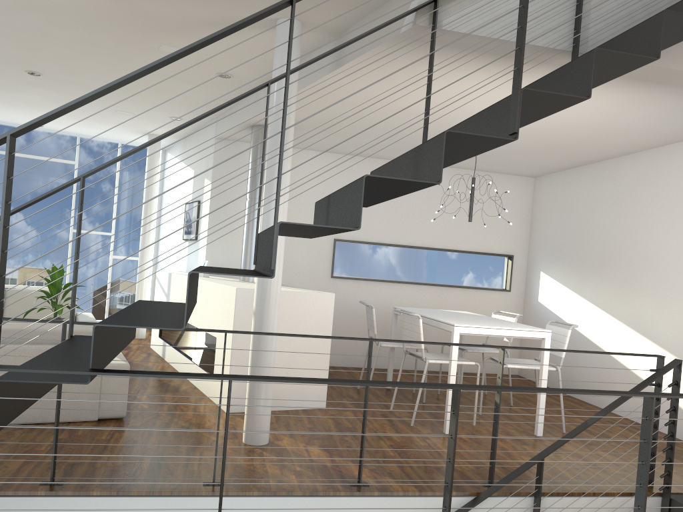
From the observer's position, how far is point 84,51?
13.6 ft

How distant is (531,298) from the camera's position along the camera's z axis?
21.0 ft

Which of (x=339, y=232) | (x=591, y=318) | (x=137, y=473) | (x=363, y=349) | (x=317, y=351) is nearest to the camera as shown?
(x=339, y=232)

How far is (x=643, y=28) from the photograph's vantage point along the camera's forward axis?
6.80 feet

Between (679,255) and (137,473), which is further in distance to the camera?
(679,255)

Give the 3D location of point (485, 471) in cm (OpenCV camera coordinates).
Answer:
(78, 109, 321)

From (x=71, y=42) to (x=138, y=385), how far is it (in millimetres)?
2506

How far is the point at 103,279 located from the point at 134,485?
5616 mm

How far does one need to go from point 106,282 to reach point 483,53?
6.19 metres

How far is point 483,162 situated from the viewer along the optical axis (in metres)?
5.92

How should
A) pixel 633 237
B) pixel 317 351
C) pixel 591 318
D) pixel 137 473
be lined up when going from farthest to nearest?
pixel 591 318 > pixel 633 237 > pixel 317 351 > pixel 137 473

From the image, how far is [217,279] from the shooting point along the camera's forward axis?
17.0 feet

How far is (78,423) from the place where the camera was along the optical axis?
11.4 feet

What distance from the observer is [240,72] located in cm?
434

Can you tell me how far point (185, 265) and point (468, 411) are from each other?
11.6 ft

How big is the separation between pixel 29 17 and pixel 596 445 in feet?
14.8

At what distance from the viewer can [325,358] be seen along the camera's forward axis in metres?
4.30

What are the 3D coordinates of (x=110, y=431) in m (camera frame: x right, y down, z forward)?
(-1.32, 0.91, 3.37)

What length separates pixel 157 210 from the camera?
26.1ft

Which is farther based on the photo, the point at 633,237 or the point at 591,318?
the point at 591,318

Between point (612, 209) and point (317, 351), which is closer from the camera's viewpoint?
point (317, 351)

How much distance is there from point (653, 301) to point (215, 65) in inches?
149

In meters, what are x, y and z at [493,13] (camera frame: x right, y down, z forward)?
(0.73, -1.24, 2.83)
